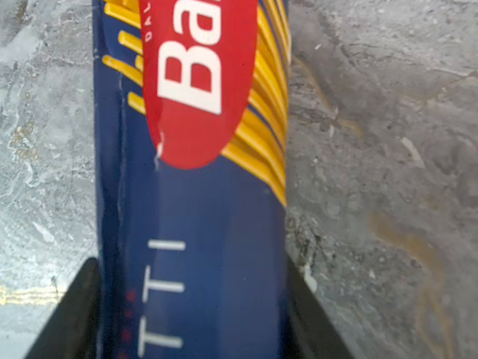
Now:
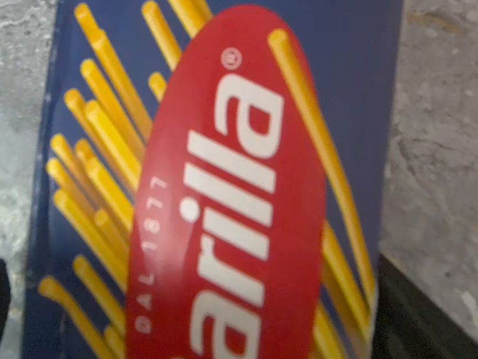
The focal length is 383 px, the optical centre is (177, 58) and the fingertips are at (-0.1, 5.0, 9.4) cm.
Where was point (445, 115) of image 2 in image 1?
[368, 27]
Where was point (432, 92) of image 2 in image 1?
[357, 14]
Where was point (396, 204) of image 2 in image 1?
[346, 86]
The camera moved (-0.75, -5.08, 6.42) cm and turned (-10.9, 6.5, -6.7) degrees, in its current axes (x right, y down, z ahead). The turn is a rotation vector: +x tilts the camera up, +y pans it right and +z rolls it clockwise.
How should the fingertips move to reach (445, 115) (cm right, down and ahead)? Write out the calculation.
Match in image 1: (368, 27)
Lens distortion: small
Corrected for the turn = (368, 27) rotated by (10.9, -6.5, 6.7) degrees = (327, -25)
Shift in y = -25 - 115 = -140 px
Pixels from centre = -25 - 58 = -83 px
Depth = (focal length × move down - pixels from centre × move ahead) / shift = (383 × (-5.08) - (-83) × 6.42) / (-140) = (-1945.64 - (-532.86)) / (-140) = -1412.78 / (-140) = 10.1 cm
Right of the camera = (x - centre x) × depth / focal length = (445 - 177) × 10.1 / 383 = 7.1 cm
Down from the camera = (y - centre y) × depth / focal length = (115 - 58) × 10.1 / 383 = 1.5 cm
Offset = (right, down, depth) - fingertips = (7.1, 1.5, 10.1) - (-0.1, 5.0, 9.4) = (7.2, -3.5, 0.7) cm
Is that point where the fingertips would close? no
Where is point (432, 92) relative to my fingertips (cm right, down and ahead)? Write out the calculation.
Match in image 1: (357, 14)
Lens distortion: small
Corrected for the turn = (357, 14) rotated by (10.9, -6.5, 6.7) degrees = (320, -39)
Shift in y = -39 - 92 = -131 px
Pixels from centre = -39 - 58 = -97 px
Depth = (focal length × move down - pixels from centre × move ahead) / shift = (383 × (-5.08) - (-97) × 6.42) / (-131) = (-1945.64 - (-622.74)) / (-131) = -1322.9 / (-131) = 10.1 cm
Right of the camera = (x - centre x) × depth / focal length = (432 - 177) × 10.1 / 383 = 6.7 cm
Down from the camera = (y - centre y) × depth / focal length = (92 - 58) × 10.1 / 383 = 0.9 cm
Offset = (right, down, depth) - fingertips = (6.7, 0.9, 10.1) - (-0.1, 5.0, 9.4) = (6.8, -4.1, 0.7) cm
Is that point where the fingertips would close? no
